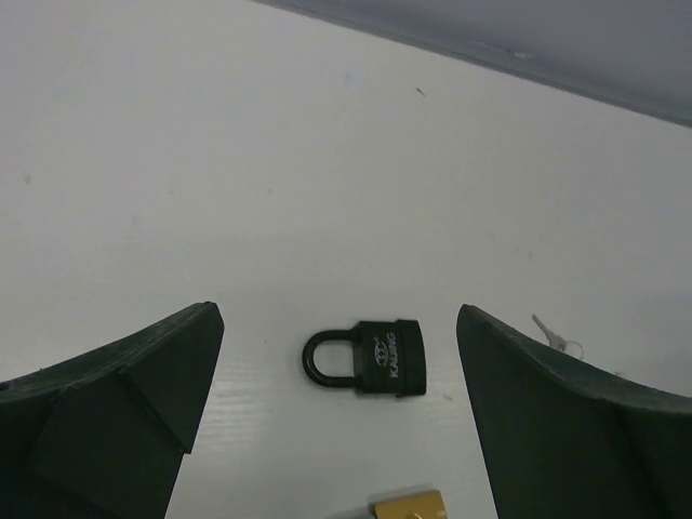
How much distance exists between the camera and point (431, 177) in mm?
423

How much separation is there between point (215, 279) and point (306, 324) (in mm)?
74

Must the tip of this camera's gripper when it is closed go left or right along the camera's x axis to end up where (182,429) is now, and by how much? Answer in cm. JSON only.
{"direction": "left", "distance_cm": 4.2}

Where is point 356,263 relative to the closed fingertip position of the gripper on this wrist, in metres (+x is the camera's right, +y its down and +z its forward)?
(0.009, -0.016, 0.204)

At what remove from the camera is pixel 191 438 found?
123 mm

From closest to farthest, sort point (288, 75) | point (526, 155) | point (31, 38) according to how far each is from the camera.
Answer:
point (31, 38), point (288, 75), point (526, 155)

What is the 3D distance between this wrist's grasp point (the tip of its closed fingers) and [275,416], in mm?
167

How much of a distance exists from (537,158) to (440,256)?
213mm

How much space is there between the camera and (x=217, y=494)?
25.5cm

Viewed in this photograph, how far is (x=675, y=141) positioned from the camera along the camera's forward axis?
2.078 ft

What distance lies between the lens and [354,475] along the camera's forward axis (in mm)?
286

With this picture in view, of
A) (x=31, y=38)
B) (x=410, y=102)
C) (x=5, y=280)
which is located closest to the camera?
(x=5, y=280)

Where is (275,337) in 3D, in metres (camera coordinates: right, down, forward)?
(-0.054, 0.053, 0.305)

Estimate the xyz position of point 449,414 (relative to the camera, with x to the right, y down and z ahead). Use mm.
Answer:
(77, 118, 329)

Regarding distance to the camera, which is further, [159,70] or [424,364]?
[159,70]

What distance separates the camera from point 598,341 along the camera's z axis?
41.5cm

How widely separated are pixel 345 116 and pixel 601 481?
395 millimetres

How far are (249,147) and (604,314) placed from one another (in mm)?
387

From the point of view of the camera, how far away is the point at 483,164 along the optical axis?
45.8 cm

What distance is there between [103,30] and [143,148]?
0.123 meters

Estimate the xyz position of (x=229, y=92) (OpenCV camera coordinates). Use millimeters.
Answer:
(-108, -153, 377)

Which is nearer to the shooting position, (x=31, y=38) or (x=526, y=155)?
(x=31, y=38)

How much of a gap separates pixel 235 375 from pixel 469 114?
38.3 cm

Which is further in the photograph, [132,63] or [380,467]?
[132,63]

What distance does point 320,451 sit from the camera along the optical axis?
11.24 inches

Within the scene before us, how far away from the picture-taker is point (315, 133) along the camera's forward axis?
0.392 m

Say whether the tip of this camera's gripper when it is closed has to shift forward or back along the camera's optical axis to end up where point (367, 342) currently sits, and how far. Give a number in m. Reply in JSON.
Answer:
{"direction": "forward", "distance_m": 0.152}
